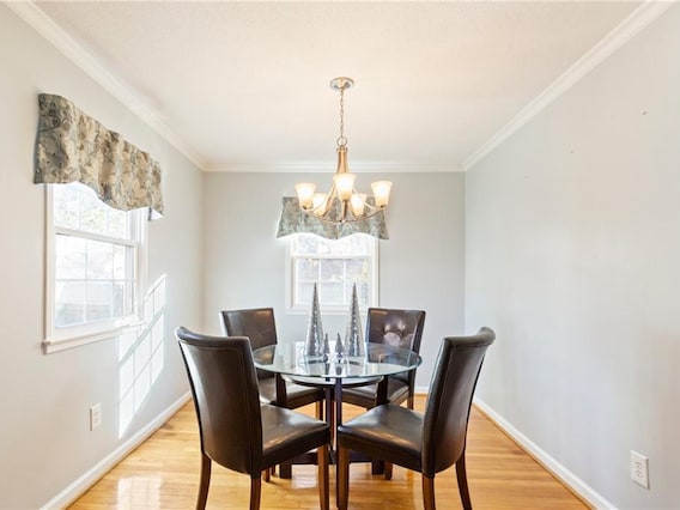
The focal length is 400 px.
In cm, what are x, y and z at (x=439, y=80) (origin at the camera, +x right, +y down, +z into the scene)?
(60, -104, 240)

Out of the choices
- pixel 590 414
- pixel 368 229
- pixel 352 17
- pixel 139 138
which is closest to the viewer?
pixel 352 17

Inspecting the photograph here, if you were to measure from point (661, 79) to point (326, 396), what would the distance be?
231 cm

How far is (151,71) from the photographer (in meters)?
2.23

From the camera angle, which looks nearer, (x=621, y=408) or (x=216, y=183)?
(x=621, y=408)

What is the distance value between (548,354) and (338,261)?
2.18 metres

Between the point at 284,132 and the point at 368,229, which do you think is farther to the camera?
the point at 368,229

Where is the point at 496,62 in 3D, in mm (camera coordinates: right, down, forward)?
(855, -1056, 2211)

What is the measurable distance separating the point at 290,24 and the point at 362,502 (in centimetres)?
244

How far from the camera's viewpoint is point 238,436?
1712mm

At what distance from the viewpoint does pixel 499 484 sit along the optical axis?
2.37m

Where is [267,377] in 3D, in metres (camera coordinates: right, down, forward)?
(-0.54, 0.91, 2.91)

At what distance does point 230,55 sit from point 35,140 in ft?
3.37

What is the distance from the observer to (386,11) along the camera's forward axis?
1.74 meters

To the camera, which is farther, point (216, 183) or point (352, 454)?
point (216, 183)

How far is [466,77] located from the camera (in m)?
2.36

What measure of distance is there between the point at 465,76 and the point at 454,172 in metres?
1.92

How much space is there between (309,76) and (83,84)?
1252 millimetres

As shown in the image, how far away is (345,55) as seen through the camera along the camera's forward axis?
2.08 meters

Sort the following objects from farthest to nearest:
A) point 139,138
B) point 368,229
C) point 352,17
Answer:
1. point 368,229
2. point 139,138
3. point 352,17

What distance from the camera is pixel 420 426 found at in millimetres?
1984

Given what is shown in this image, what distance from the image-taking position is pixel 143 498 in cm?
210

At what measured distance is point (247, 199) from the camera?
13.6 ft
